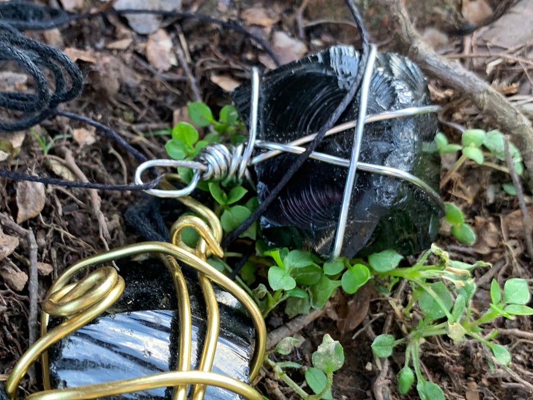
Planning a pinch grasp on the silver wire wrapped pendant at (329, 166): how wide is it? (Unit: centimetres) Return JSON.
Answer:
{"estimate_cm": 4.1}
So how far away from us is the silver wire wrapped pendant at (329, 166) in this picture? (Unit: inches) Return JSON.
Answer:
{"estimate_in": 6.3}
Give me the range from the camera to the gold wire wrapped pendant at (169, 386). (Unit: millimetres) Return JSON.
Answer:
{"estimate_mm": 135}
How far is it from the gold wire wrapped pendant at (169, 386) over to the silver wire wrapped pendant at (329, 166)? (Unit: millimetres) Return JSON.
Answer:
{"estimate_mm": 52}
